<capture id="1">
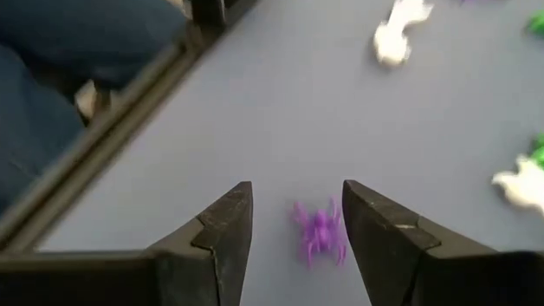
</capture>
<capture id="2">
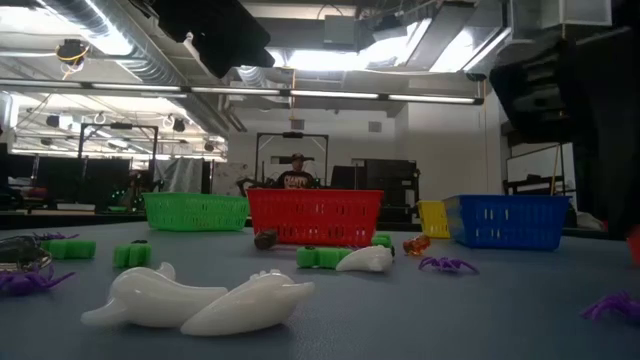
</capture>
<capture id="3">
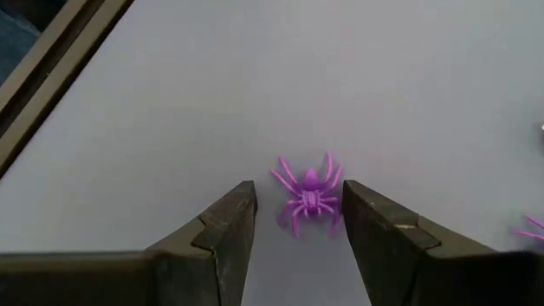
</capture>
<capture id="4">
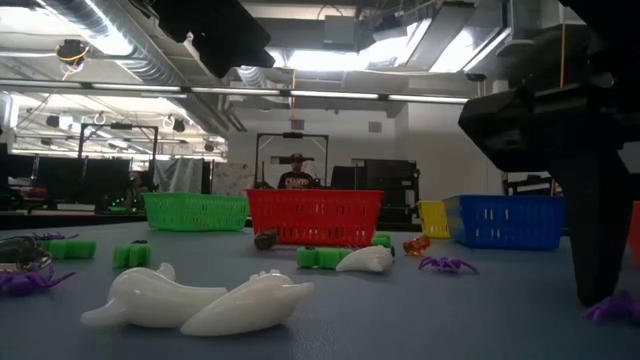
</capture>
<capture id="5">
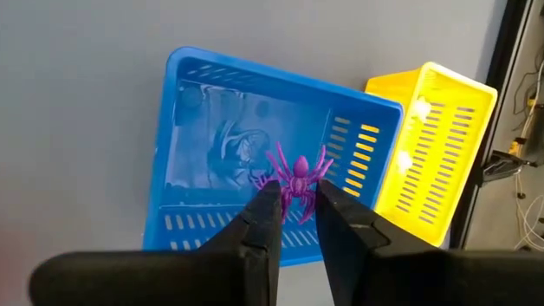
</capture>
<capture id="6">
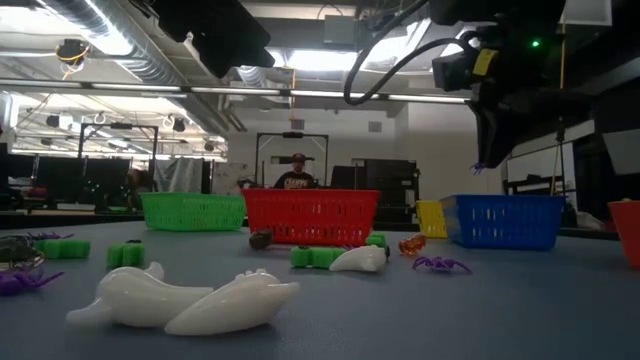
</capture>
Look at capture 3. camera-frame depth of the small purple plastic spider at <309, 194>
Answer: 0.101 meters
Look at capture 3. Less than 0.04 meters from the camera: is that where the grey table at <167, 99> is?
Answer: no
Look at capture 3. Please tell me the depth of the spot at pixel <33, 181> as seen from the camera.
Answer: 0.097 meters
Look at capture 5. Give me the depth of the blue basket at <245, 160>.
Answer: 0.204 meters
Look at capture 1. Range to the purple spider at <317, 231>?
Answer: 0.137 meters
